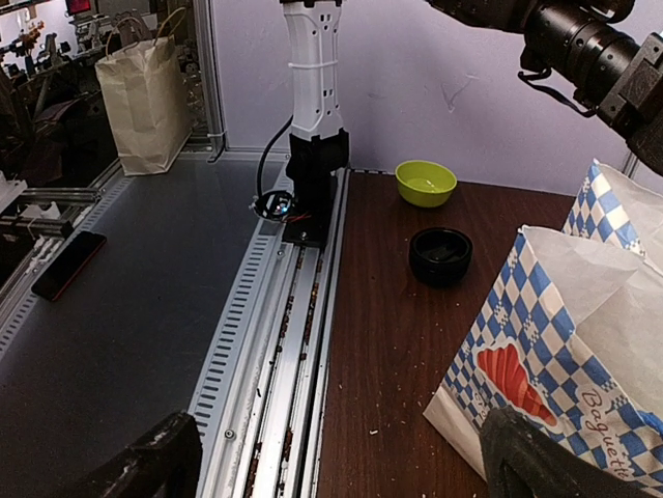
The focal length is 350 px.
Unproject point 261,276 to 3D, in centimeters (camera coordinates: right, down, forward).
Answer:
(-10.6, 4.2, 48.6)

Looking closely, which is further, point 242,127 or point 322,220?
point 242,127

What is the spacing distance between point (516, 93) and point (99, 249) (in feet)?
2.81

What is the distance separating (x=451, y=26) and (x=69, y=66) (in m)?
3.68

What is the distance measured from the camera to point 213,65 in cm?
63.8

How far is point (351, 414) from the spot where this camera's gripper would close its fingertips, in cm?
27.9

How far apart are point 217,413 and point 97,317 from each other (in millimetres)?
236

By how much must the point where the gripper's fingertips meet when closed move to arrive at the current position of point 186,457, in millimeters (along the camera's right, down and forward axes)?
(-45, 6, -9)

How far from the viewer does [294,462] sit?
30.1 centimetres

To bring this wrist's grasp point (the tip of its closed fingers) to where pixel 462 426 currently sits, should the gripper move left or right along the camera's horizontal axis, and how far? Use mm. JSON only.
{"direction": "right", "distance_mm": 109}

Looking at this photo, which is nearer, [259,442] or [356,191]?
[259,442]

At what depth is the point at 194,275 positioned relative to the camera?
1.581ft

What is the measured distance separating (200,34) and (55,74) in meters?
3.11

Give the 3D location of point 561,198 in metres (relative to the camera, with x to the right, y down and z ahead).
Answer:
(0.508, -0.107, 0.679)

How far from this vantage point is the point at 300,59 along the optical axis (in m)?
0.42

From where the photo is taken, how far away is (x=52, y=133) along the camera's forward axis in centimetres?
219.3

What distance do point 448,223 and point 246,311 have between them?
36.7cm

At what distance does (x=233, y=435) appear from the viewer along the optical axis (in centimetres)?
31.5

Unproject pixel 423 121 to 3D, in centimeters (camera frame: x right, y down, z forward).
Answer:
(18.1, -26.0, 69.4)

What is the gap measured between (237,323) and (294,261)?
0.426ft

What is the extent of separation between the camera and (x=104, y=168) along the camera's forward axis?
87.73 inches

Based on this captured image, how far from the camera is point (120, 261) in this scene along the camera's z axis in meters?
0.49

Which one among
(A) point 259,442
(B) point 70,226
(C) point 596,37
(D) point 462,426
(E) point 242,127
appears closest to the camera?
(C) point 596,37

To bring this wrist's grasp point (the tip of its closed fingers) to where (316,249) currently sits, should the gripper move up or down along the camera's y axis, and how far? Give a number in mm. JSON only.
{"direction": "up", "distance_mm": 50}

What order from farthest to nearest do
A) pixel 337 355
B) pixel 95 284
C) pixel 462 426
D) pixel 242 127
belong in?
pixel 242 127 → pixel 95 284 → pixel 337 355 → pixel 462 426

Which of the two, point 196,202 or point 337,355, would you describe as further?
point 196,202

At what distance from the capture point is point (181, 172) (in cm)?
69.7
